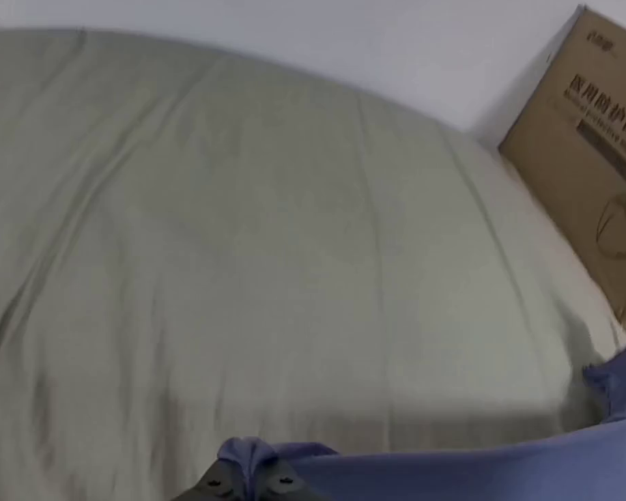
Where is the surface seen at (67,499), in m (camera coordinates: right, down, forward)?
(-0.121, 0.125, 0.139)

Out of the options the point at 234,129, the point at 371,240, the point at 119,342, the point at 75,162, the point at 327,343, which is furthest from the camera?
the point at 234,129

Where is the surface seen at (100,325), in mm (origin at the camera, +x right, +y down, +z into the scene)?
(-136, 46, 219)

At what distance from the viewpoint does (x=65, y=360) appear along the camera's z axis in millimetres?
192

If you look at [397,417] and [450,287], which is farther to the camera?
[450,287]

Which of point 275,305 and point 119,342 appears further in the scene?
point 275,305

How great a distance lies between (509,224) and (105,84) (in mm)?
669

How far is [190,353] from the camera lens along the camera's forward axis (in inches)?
9.18

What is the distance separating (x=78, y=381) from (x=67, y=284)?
7.7 centimetres

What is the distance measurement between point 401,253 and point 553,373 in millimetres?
230

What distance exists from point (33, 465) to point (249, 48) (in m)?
0.82

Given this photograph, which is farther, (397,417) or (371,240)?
(371,240)

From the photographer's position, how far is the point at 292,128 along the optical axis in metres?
0.54

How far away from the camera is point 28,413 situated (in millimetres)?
160

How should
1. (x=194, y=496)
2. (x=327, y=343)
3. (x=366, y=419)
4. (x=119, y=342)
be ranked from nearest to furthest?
1. (x=194, y=496)
2. (x=119, y=342)
3. (x=366, y=419)
4. (x=327, y=343)

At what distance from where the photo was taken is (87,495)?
146 millimetres

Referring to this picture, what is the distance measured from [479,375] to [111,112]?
1.608 feet

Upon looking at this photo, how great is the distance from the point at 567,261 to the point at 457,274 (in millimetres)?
409

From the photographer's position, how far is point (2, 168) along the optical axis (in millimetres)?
281

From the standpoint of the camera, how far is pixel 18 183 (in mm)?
276

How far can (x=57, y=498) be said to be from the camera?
0.14 metres

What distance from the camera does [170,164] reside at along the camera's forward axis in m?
0.37

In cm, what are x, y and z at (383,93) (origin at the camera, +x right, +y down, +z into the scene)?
(17.6, -37.6, 88.7)
